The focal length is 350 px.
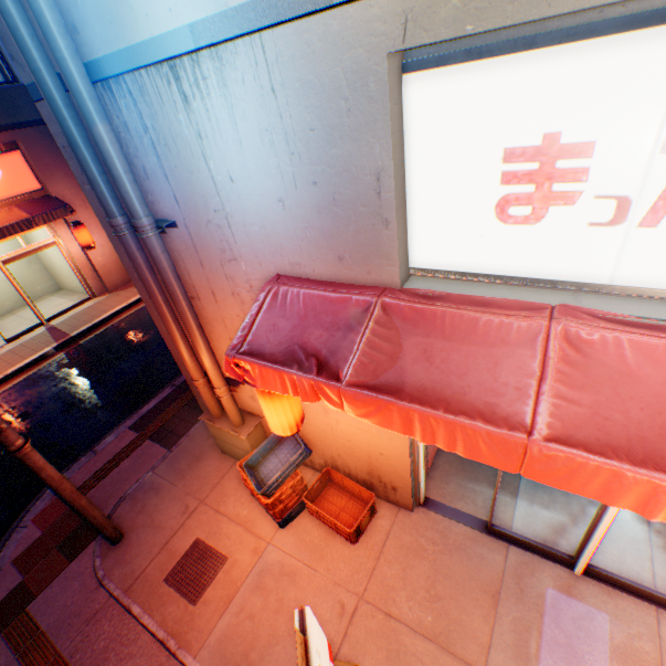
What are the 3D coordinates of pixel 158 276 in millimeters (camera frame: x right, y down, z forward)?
(-2471, -793, 5018)

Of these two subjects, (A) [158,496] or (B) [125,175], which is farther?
(A) [158,496]

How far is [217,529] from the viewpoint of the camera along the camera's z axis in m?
5.47

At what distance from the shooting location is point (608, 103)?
1982 mm

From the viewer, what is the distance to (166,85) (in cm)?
311

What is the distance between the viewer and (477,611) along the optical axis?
13.6 ft

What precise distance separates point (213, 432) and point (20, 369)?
27.4 ft

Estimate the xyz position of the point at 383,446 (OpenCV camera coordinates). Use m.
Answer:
(0.67, 1.50, 4.61)

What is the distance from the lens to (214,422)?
597cm

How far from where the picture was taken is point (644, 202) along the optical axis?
214 centimetres

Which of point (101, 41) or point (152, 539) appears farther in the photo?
point (152, 539)

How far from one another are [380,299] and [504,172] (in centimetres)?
124

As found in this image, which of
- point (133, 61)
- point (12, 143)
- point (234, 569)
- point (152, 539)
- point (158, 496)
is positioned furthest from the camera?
point (12, 143)

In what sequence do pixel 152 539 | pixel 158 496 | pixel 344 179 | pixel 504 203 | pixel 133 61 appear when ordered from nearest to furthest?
pixel 504 203
pixel 344 179
pixel 133 61
pixel 152 539
pixel 158 496

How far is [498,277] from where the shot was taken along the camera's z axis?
2.83m

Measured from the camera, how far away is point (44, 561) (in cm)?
548

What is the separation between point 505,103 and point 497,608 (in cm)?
515

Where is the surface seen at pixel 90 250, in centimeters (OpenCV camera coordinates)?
(-872, -296, 1274)

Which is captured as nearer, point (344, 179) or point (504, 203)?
point (504, 203)

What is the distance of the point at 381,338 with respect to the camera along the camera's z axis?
9.34ft

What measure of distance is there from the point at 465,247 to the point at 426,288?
44 cm

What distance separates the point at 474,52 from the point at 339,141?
0.97 m

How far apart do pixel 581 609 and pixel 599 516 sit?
4.26 feet
